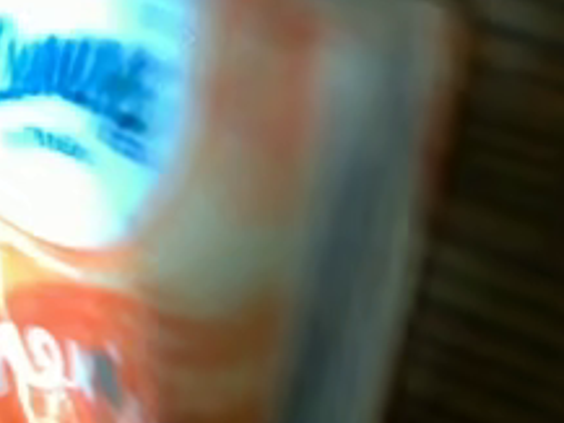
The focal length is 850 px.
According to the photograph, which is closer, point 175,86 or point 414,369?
point 175,86

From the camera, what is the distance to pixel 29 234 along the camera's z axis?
0.073 metres

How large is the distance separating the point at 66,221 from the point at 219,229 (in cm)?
1.4

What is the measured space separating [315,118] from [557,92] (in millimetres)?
26

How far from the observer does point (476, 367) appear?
89 millimetres

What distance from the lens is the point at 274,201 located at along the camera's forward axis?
68 millimetres

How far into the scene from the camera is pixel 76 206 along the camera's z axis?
0.070 m

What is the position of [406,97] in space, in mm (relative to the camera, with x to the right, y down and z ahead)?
(11, -10, 76)

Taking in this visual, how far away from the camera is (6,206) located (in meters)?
0.073

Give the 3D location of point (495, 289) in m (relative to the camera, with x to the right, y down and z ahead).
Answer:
(0.021, 0.008, 0.086)

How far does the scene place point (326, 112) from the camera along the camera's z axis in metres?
0.068

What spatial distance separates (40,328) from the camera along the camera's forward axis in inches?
2.99

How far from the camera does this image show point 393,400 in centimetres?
9.2

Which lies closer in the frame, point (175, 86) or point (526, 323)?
point (175, 86)

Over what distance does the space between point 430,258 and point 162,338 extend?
0.031 m

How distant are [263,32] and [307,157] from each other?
0.011 meters

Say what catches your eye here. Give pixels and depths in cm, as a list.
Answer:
- orange packet (139, 253): 6.9 cm
